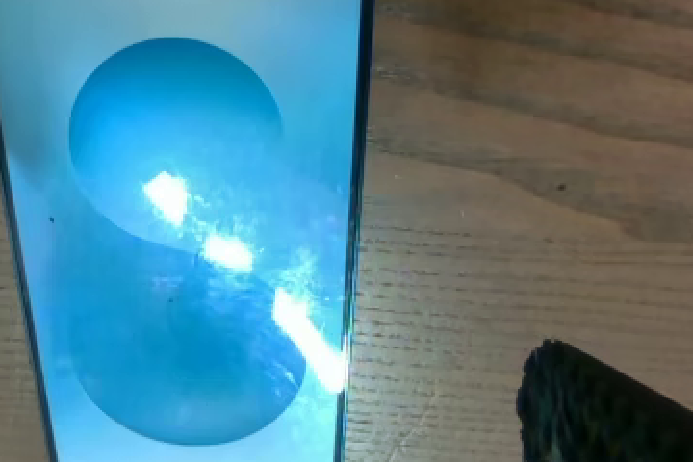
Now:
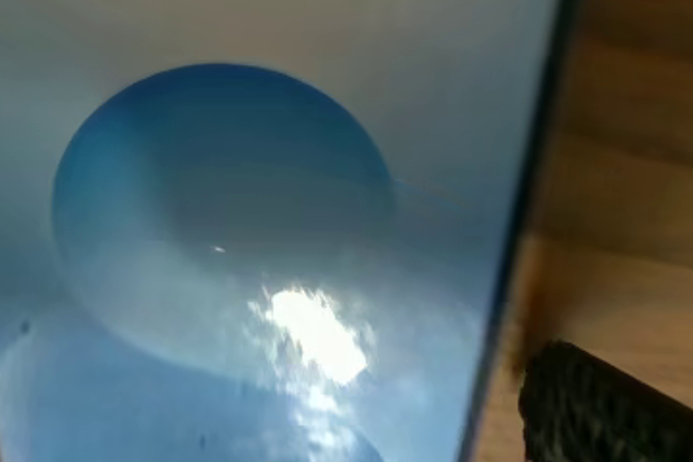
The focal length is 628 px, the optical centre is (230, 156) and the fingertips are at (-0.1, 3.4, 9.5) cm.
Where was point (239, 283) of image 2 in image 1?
[188, 184]
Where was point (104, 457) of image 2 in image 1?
[104, 315]
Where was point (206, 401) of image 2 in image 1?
[172, 270]
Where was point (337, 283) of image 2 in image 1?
[250, 182]
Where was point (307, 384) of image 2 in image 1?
[237, 255]
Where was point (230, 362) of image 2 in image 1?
[186, 241]
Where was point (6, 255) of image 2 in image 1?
[40, 168]
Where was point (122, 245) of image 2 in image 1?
[113, 159]
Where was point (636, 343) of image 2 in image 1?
[467, 231]
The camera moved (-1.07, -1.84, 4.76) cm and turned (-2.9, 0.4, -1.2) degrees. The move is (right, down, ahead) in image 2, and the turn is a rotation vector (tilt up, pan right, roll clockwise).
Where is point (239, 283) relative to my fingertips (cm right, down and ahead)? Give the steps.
Match in image 1: (188, 184)
Lens distortion: small
With the camera's turn undone = (188, 184) rotated by (2.9, -0.4, 1.2) degrees = (183, 151)
Shift in y = 151 - 283 = -132 px
Pixels from centre = 151 - 156 = -5 px
Depth = (focal length * move down - pixels from centre * move ahead) / shift = (628 * (-1.84) - (-5) * 4.76) / (-132) = (-1155.52 - (-23.8)) / (-132) = -1131.72 / (-132) = 8.6 cm
Right of the camera = (x - centre x) * depth / focal length = (239 - 230) * 8.6 / 628 = 0.1 cm
Down from the camera = (y - centre y) * depth / focal length = (283 - 156) * 8.6 / 628 = 1.7 cm
From the fingertips = (right, down, depth) - fingertips = (0.1, 1.7, 8.6) - (-0.1, 3.4, 9.5) = (0.2, -1.7, -0.9) cm
Between the fingers? no
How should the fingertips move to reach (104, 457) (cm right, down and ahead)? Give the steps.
Match in image 1: (104, 315)
Lens distortion: small
With the camera's turn undone = (104, 315) rotated by (2.9, -0.4, 1.2) degrees = (98, 279)
Shift in y = 279 - 457 = -178 px
Pixels from centre = 279 - 156 = 123 px
Depth = (focal length * move down - pixels from centre * move ahead) / shift = (628 * (-1.84) - 123 * 4.76) / (-178) = (-1155.52 - 585.48) / (-178) = -1741 / (-178) = 9.8 cm
Right of the camera = (x - centre x) * depth / focal length = (104 - 230) * 9.8 / 628 = -2.0 cm
Down from the camera = (y - centre y) * depth / focal length = (457 - 156) * 9.8 / 628 = 4.7 cm
From the fingertips = (right, down, depth) - fingertips = (-2.0, 4.7, 9.8) - (-0.1, 3.4, 9.5) = (-1.9, 1.3, 0.3) cm
Between the fingers? maybe
